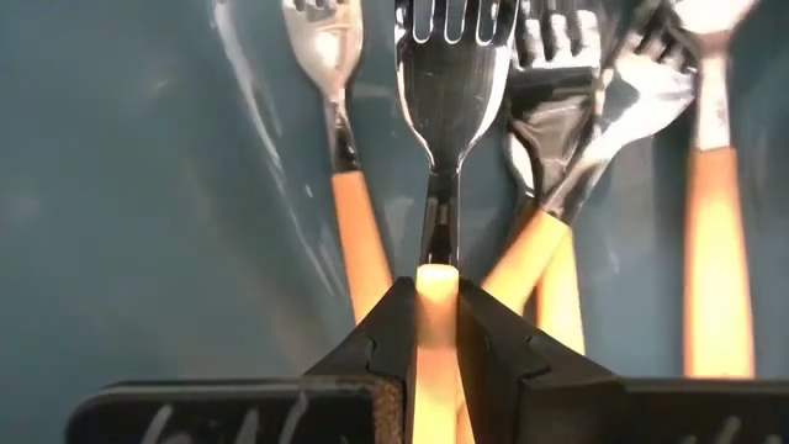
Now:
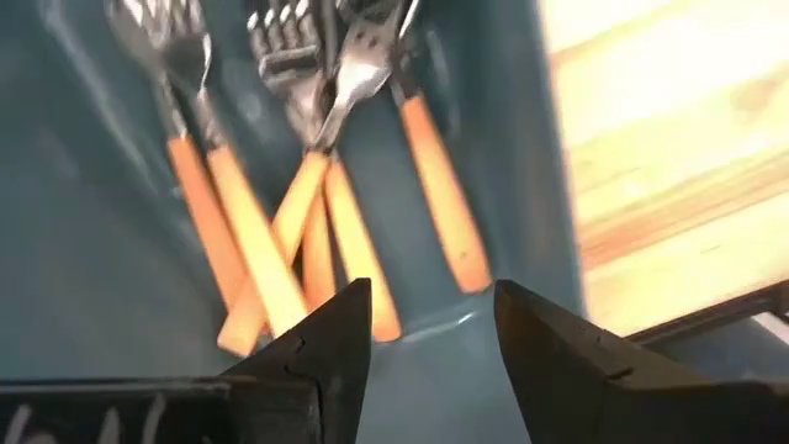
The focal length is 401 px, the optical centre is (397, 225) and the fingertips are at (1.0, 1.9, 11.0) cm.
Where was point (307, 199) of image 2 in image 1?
[529, 279]
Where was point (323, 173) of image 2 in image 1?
[555, 247]
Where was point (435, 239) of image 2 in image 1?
[677, 354]
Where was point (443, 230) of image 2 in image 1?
[695, 345]
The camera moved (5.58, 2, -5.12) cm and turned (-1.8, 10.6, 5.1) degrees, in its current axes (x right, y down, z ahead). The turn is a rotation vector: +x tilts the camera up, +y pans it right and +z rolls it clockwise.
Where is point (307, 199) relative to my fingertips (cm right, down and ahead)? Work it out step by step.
In image 1: (529, 279)
Lens distortion: small
Corrected for the turn = (529, 279) rotated by (1.8, -10.6, -5.1) degrees = (454, 256)
Shift in x = 454 − 307 = 147 px
Pixels from centre = 454 − 397 = 57 px
Depth = (focal length × move right − pixels from centre × move ahead) / shift = (401 × 5.58 − 57 × (-5.12)) / 147 = (2237.58 − (-291.84)) / 147 = 2529.42 / 147 = 17.2 cm
Right of the camera = (x − centre x) × depth / focal length = (307 − 397) × 17.2 / 401 = -3.9 cm
Down from the camera = (y − centre y) × depth / focal length = (199 − 225) × 17.2 / 401 = -1.1 cm
Offset = (right, down, depth) − fingertips = (-3.9, -1.1, 17.2) − (1.0, 1.9, 11.0) = (-4.9, -3.0, 6.2) cm
Between the fingers? no
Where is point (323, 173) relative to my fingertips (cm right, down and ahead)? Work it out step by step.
In image 1: (555, 247)
Lens distortion: small
Corrected for the turn = (555, 247) rotated by (1.8, -10.6, -5.1) degrees = (475, 223)
Shift in x = 475 − 323 = 152 px
Pixels from centre = 475 − 397 = 78 px
Depth = (focal length × move right − pixels from centre × move ahead) / shift = (401 × 5.58 − 78 × (-5.12)) / 152 = (2237.58 − (-399.36)) / 152 = 2636.94 / 152 = 17.3 cm
Right of the camera = (x − centre x) × depth / focal length = (323 − 397) × 17.3 / 401 = -3.2 cm
Down from the camera = (y − centre y) × depth / focal length = (173 − 225) × 17.3 / 401 = -2.2 cm
Offset = (right, down, depth) − fingertips = (-3.2, -2.2, 17.3) − (1.0, 1.9, 11.0) = (-4.2, -4.1, 6.3) cm
Between the fingers? no
